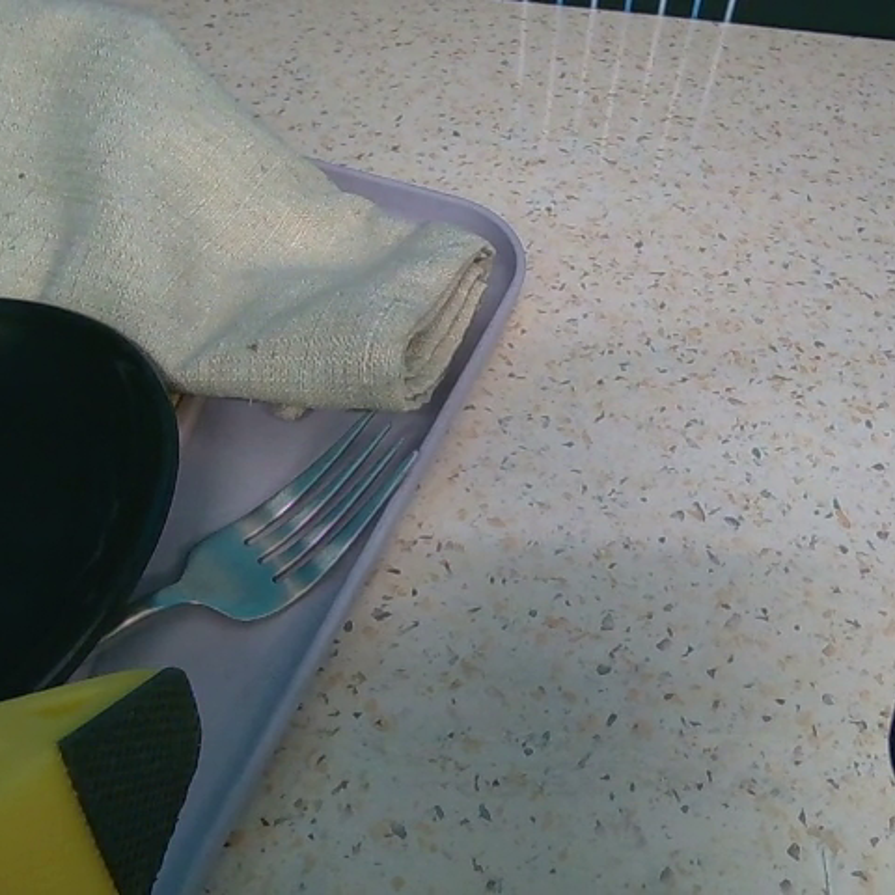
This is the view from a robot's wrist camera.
Prompt: Please state the horizontal and vertical adjustment that aligns the gripper's axis with the black dish at (x=55, y=411). Use a full sentence.
Response: To point right at the black dish at (x=55, y=411), I need to shift 114 mm to the left and 4 mm up.

Prompt: Which way should you move, and how far in each direction, so you point directly at the beige cloth at (x=112, y=191)? Use a full sentence.
Response: Centering the claw on the beige cloth at (x=112, y=191) means moving it 117 mm to the left and 46 mm up.

Prompt: What lateral offset do the fingertips have to make up to be aligned with the tray at (x=248, y=672)? Use a full sentence.
Response: With respect to the gripper tips, the lateral displacement of the tray at (x=248, y=672) is 64 mm to the left.

Prompt: Tell me the sideways distance I'd have to cover to line up with the fork at (x=269, y=558). Use a full sentence.
Response: Relative to the jaws, the side-to-side position of the fork at (x=269, y=558) is 63 mm to the left.

